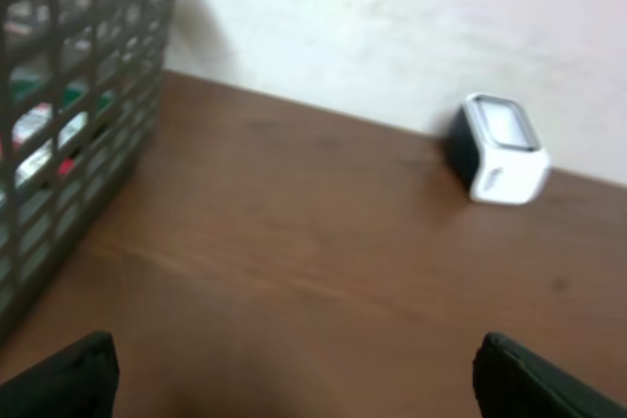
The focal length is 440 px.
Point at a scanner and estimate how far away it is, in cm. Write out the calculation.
Position in the image: (501, 148)
Edges: (465, 98), (521, 203)
Apparent size = √((521 - 465)² + (203 - 98)²) = 119 px
True size ≈ 14.3 cm
Distance from the camera = focal length · true size / apparent size = 440 · 14.3 / 119 = 52.9 cm
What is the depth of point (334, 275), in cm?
36.4
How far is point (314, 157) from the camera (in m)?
0.51
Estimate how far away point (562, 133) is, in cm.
61.8
